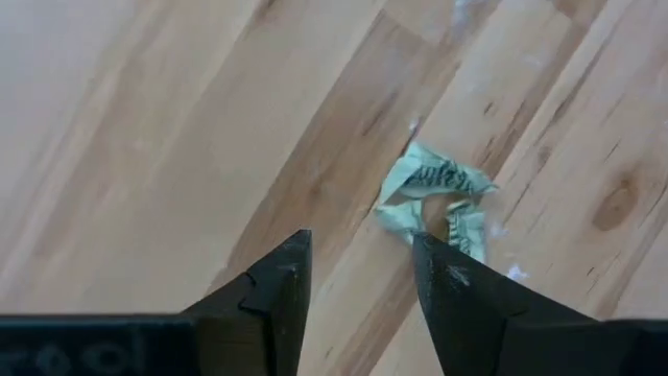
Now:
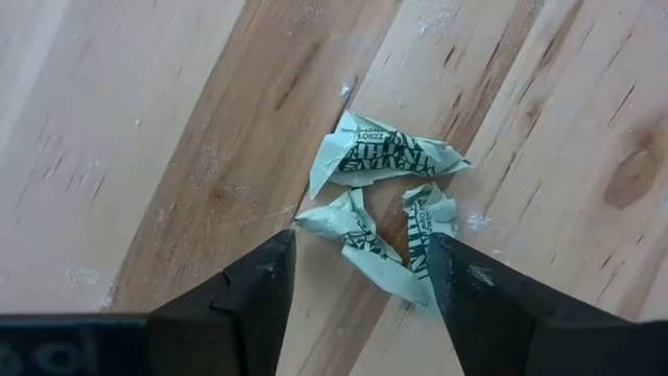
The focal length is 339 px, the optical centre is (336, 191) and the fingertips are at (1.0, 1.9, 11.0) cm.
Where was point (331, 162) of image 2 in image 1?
[400, 178]
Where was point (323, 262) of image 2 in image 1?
[385, 248]
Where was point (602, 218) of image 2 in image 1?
[590, 237]
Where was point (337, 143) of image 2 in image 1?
[406, 165]
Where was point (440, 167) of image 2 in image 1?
[477, 189]
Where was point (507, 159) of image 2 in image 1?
[523, 187]
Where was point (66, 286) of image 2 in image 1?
[195, 253]
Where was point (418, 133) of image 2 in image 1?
[462, 162]
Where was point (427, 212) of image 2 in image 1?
[464, 220]
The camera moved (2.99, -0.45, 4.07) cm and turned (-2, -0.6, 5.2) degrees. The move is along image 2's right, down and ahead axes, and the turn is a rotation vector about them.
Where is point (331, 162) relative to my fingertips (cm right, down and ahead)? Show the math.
Same point in image 1: (400, 178)
Lens distortion: small
With the camera's turn undone = (400, 178) rotated by (2, 0.6, -5.2) degrees = (402, 160)
Disparity in x = 402 − 331 = 71 px
Pixels from centre = 402 − 336 = 66 px
Depth = (focal length × move right − pixels from centre × move ahead) ÷ disparity = (339 × 2.99 − 66 × 4.07) ÷ 71 = (1013.61 − 268.62) ÷ 71 = 744.99 ÷ 71 = 10.5 cm
Right of the camera = (x − centre x) × depth ÷ focal length = (331 − 336) × 10.5 ÷ 339 = -0.2 cm
Down from the camera = (y − centre y) × depth ÷ focal length = (162 − 191) × 10.5 ÷ 339 = -0.9 cm
Offset = (right, down, depth) − fingertips = (-0.2, -0.9, 10.5) − (1.0, 1.9, 11.0) = (-1.2, -2.8, -0.5) cm
Between the fingers? no
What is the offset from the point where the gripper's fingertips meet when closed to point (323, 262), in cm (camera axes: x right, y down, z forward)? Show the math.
Same point in image 1: (385, 248)
Lens distortion: small
With the camera's turn undone = (385, 248) rotated by (2, 0.6, -5.2) degrees = (393, 231)
Disparity in x = 393 − 323 = 70 px
Pixels from centre = 393 − 336 = 57 px
Depth = (focal length × move right − pixels from centre × move ahead) ÷ disparity = (339 × 2.99 − 57 × 4.07) ÷ 70 = (1013.61 − 231.99) ÷ 70 = 781.62 ÷ 70 = 11.2 cm
Right of the camera = (x − centre x) × depth ÷ focal length = (323 − 336) × 11.2 ÷ 339 = -0.4 cm
Down from the camera = (y − centre y) × depth ÷ focal length = (262 − 191) × 11.2 ÷ 339 = 2.3 cm
Offset = (right, down, depth) − fingertips = (-0.4, 2.3, 11.2) − (1.0, 1.9, 11.0) = (-1.4, 0.4, 0.2) cm
Between the fingers? yes
